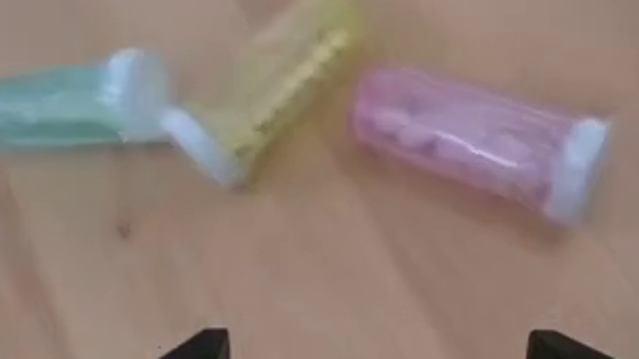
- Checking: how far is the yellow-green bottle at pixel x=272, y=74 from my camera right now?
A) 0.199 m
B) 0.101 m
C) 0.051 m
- A) 0.199 m
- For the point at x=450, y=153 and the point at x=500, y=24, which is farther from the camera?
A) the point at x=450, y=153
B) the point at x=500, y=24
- B) the point at x=500, y=24
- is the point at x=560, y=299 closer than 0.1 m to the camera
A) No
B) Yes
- A) No
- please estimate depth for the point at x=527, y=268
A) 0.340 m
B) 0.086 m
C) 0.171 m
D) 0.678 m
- C) 0.171 m
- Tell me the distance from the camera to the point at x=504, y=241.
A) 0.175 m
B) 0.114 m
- A) 0.175 m
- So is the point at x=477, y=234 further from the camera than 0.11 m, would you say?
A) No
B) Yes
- B) Yes
